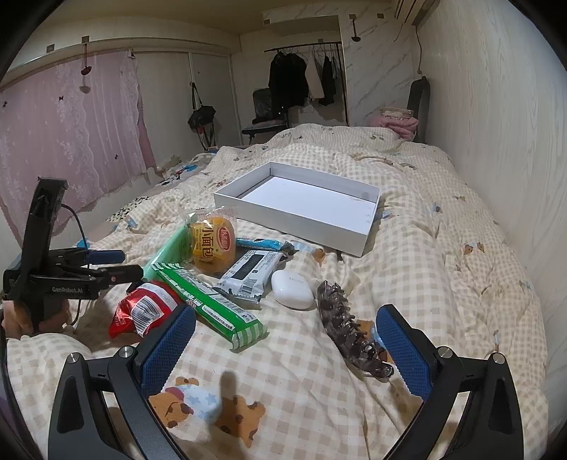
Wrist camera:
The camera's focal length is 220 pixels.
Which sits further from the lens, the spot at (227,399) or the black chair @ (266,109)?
black chair @ (266,109)
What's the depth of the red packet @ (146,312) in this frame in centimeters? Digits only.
13.9
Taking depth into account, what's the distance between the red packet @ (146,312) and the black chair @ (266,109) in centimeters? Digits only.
283.5
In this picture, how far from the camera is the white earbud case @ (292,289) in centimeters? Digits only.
21.0
